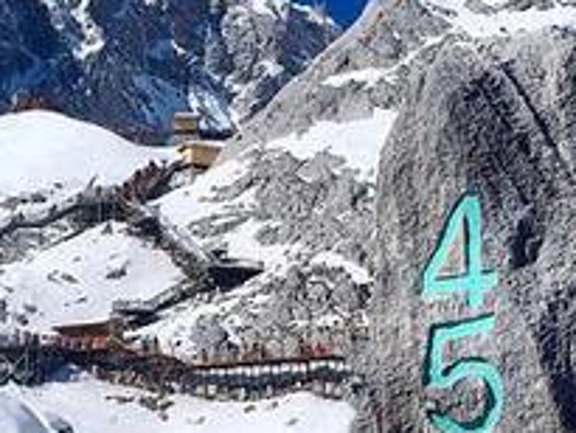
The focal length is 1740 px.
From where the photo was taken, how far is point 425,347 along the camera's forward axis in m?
8.08

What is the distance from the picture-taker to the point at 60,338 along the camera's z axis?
198ft

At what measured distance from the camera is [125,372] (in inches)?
2286

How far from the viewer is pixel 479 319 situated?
7.98 meters

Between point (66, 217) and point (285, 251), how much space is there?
12.1 metres

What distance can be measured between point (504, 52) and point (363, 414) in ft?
6.25

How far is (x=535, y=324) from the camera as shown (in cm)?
784

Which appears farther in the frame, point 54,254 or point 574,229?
point 54,254

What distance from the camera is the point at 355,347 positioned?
347 inches

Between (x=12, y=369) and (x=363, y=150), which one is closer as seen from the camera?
(x=12, y=369)

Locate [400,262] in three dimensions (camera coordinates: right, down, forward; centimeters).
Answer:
(53, 22, 834)

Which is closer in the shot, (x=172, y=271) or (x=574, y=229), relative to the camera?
(x=574, y=229)

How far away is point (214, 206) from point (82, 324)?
1483 centimetres

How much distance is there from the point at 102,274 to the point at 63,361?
11.2 metres

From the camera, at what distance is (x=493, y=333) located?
7.91 metres

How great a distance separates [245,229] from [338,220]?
5106 mm

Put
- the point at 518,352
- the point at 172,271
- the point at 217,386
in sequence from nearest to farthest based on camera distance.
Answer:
the point at 518,352, the point at 217,386, the point at 172,271

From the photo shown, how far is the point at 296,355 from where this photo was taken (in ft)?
189

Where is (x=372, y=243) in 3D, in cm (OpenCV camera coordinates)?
(42, 14, 882)

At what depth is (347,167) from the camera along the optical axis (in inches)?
2963

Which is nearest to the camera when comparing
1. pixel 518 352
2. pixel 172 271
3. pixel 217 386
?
pixel 518 352

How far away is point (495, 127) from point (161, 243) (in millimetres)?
63269

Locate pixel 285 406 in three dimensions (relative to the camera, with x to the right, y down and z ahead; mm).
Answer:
(-90, 5843, 53540)
